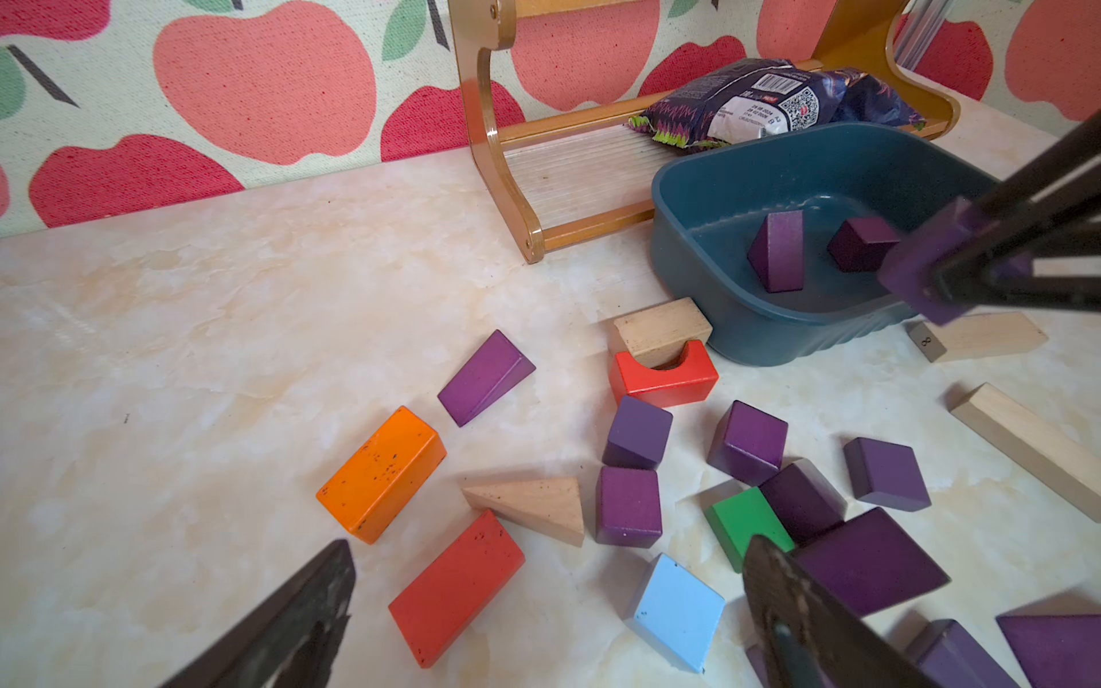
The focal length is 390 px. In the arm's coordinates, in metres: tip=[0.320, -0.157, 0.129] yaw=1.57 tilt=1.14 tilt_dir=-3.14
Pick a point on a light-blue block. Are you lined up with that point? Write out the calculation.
Light-blue block: pixel (674, 612)
Spot straight below the gripper: (546, 609)
Error right in the picture ≈ 0.055 m
Error up in the picture ≈ -0.004 m
Picture right, in the arm's axes = (cos(yaw), sin(yaw)) = (cos(1.57), sin(1.57)) = (0.001, 1.000)
Picture up, in the arm's axes = (-sin(yaw), cos(yaw)) = (-1.000, 0.001)
Move = error right · picture right + error up · picture up = 0.055 · (0.001, 1.000) + (-0.004) · (-1.000, 0.001) = (0.004, 0.055) m
New position = tip + move = (0.320, -0.157) + (0.004, 0.055) = (0.324, -0.102) m
Distance to move = √(0.004² + 0.055²) = 0.055 m
Lined up (within 0.02 m)? 0.055 ≥ 0.02, so no
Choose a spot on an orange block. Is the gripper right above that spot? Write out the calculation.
Orange block: pixel (384, 474)
Spot straight below the gripper: (546, 609)
Error right in the picture ≈ -0.083 m
Error up in the picture ≈ 0.052 m
Picture right, in the arm's axes = (cos(yaw), sin(yaw)) = (cos(1.57), sin(1.57)) = (0.001, 1.000)
Picture up, in the arm's axes = (-sin(yaw), cos(yaw)) = (-1.000, 0.001)
Move = error right · picture right + error up · picture up = -0.083 · (0.001, 1.000) + 0.052 · (-1.000, 0.001) = (-0.052, -0.083) m
New position = tip + move = (0.320, -0.157) + (-0.052, -0.083) = (0.268, -0.240) m
Distance to move = √((-0.052)² + (-0.083)²) = 0.098 m
Lined up (within 0.02 m)? 0.098 ≥ 0.02, so no
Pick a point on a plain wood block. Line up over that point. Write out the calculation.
Plain wood block: pixel (541, 505)
Spot straight below the gripper: (546, 609)
Error right in the picture ≈ -0.002 m
Error up in the picture ≈ 0.037 m
Picture right, in the arm's axes = (cos(yaw), sin(yaw)) = (cos(1.57), sin(1.57)) = (0.001, 1.000)
Picture up, in the arm's axes = (-sin(yaw), cos(yaw)) = (-1.000, 0.001)
Move = error right · picture right + error up · picture up = -0.002 · (0.001, 1.000) + 0.037 · (-1.000, 0.001) = (-0.037, -0.002) m
New position = tip + move = (0.320, -0.157) + (-0.037, -0.002) = (0.283, -0.159) m
Distance to move = √((-0.037)² + (-0.002)²) = 0.037 m
Lined up before the move (within 0.02 m)? 0.037 ≥ 0.02, so no
